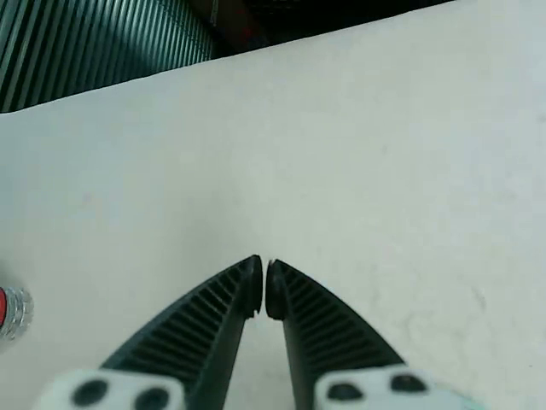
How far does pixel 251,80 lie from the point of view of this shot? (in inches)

Around 16.5 in.

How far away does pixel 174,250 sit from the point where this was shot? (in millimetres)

Around 399 mm.

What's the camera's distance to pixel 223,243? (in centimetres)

Around 38.1 cm.

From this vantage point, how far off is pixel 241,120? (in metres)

Around 0.410 m.

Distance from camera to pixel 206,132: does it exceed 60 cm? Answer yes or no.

No.

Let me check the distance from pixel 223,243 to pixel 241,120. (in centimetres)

Around 13.2 cm.

